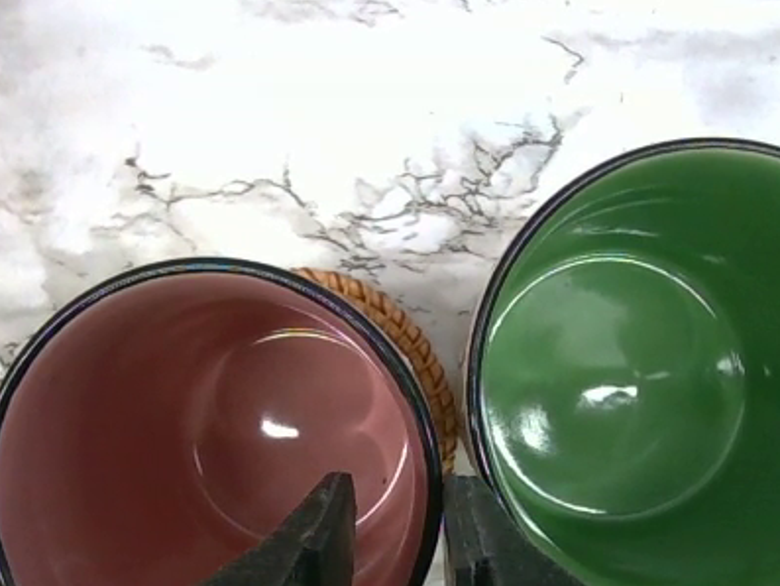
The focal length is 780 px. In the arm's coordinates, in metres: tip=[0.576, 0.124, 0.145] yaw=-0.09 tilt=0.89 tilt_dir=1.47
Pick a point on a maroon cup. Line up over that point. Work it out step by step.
Maroon cup: at (205, 449)
Where the gripper would land: (402, 456)
Offset right in the picture: about -0.058 m
Offset up in the picture: about 0.003 m
Picture right, in the arm's axes = (cos(yaw), sin(yaw)) = (cos(-0.09), sin(-0.09)) = (0.996, -0.090)
Picture up, in the arm's axes = (-sin(yaw), cos(yaw)) = (0.090, 0.996)
Move = offset right * picture right + offset up * picture up = -0.058 * (0.996, -0.090) + 0.003 * (0.090, 0.996) = (-0.057, 0.008) m
Target = tip + move = (0.576, 0.124) + (-0.057, 0.008) = (0.519, 0.132) m
Distance to move = sqrt((-0.057)^2 + 0.008^2) = 0.058 m
Lined up before moving (within 0.02 m)? 0.058 >= 0.02, so no
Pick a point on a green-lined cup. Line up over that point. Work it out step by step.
Green-lined cup: at (716, 370)
Where the gripper would land: (402, 456)
Offset right in the picture: about 0.104 m
Offset up in the picture: about 0.026 m
Picture right, in the arm's axes = (cos(yaw), sin(yaw)) = (cos(-0.09), sin(-0.09)) = (0.996, -0.090)
Picture up, in the arm's axes = (-sin(yaw), cos(yaw)) = (0.090, 0.996)
Move = offset right * picture right + offset up * picture up = 0.104 * (0.996, -0.090) + 0.026 * (0.090, 0.996) = (0.106, 0.017) m
Target = tip + move = (0.576, 0.124) + (0.106, 0.017) = (0.682, 0.141) m
Distance to move = sqrt(0.106^2 + 0.017^2) = 0.107 m
Lined up before moving (within 0.02 m)? 0.107 >= 0.02, so no
